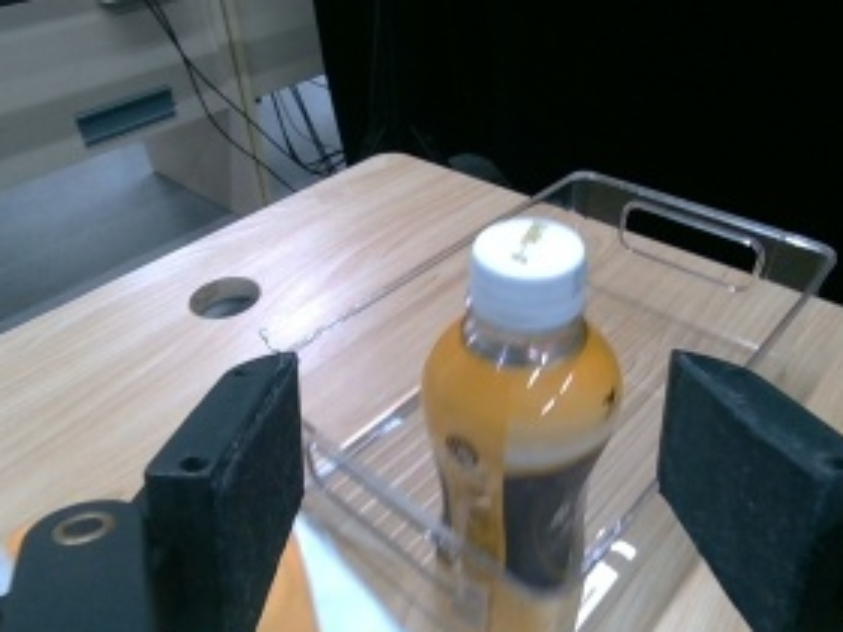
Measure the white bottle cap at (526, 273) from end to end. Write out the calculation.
True size ≈ 2.9 cm
Edges: (471, 273), (585, 273)
Size in the image = 585 - 471 = 114 px
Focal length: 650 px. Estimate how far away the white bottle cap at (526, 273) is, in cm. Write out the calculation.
Distance from the camera = focal length · true size / size in the image = 650 · 2.9 / 114 = 16.5 cm
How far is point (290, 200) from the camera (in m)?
0.57
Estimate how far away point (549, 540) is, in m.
0.21
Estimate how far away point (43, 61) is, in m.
1.21
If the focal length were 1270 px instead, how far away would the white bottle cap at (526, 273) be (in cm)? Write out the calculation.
Distance from the camera = focal length · true size / size in the image = 1270 · 2.9 / 114 = 32.3 cm
